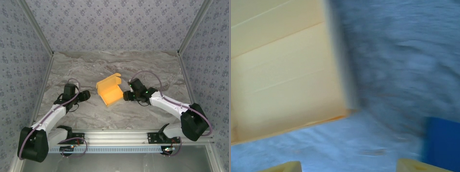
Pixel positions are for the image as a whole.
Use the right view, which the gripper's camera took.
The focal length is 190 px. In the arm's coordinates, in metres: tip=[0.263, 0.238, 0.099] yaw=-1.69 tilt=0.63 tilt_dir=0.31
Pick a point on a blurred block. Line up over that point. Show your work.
Blurred block: pixel (452, 145)
Going straight down, the gripper lands at: (375, 146)
Offset right in the picture ≈ 0.058 m
Offset up in the picture ≈ 0.006 m
Picture right, in the arm's axes = (cos(yaw), sin(yaw)) = (cos(-1.69), sin(-1.69)) = (-0.119, -0.993)
Picture up, in the arm's axes = (-sin(yaw), cos(yaw)) = (0.993, -0.119)
Move = offset right · picture right + offset up · picture up = 0.058 · (-0.119, -0.993) + 0.006 · (0.993, -0.119) = (-0.001, -0.058) m
Goal = tip + move = (0.263, 0.238) + (-0.001, -0.058) = (0.262, 0.180) m
Distance to move = √((-0.001)² + (-0.058)²) = 0.058 m
Lined up already (within 0.02 m)? 0.058 ≥ 0.02, so no
